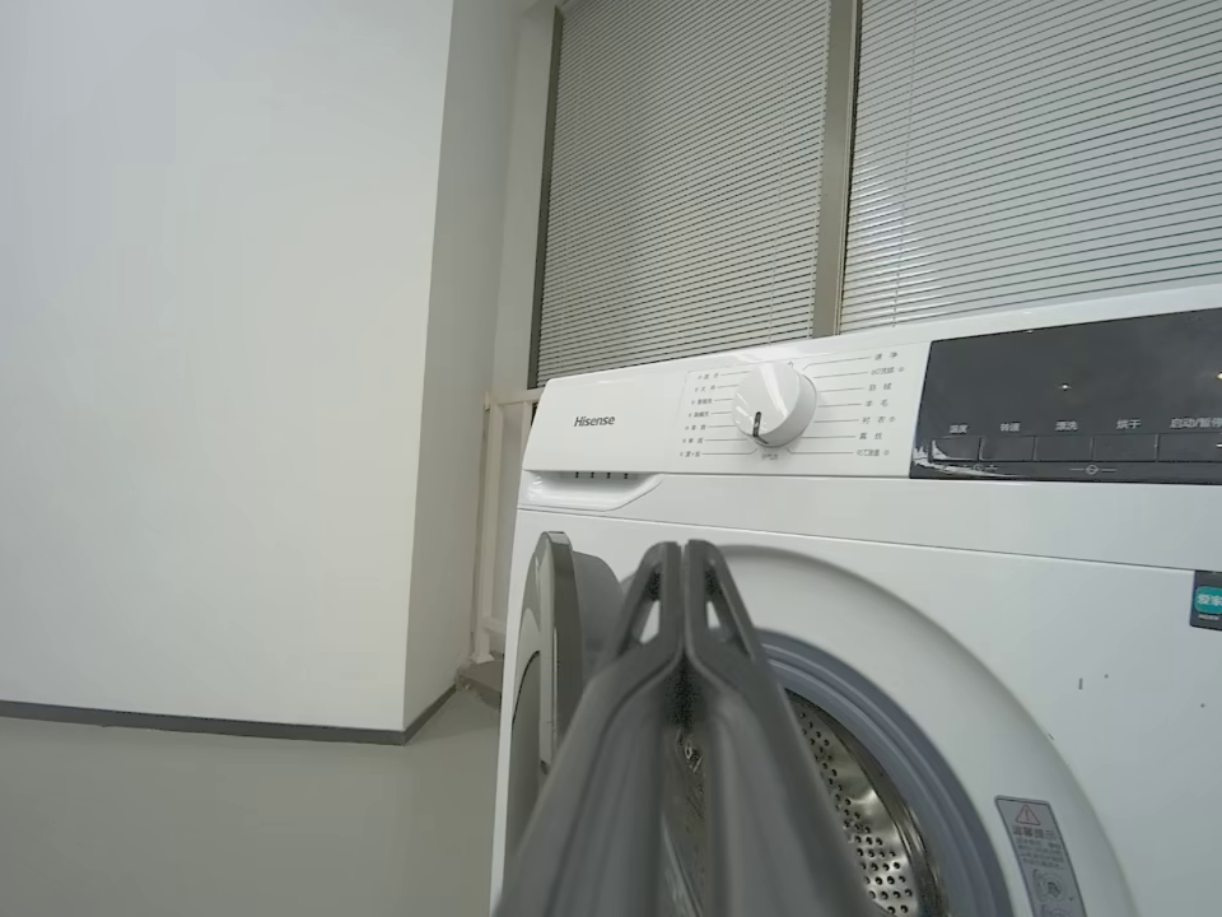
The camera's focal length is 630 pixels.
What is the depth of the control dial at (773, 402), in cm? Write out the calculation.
Real size ≈ 5.1 cm
Opposite edges: (749, 434), (797, 372)
Size in the image = √((797 - 749)² + (434 - 372)²) = 78 px
Distance = focal length × real size / size in the image = 630 × 5.1 / 78 = 41.2 cm
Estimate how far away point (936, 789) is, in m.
0.315
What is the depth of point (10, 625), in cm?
147.4
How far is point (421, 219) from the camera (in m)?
1.450
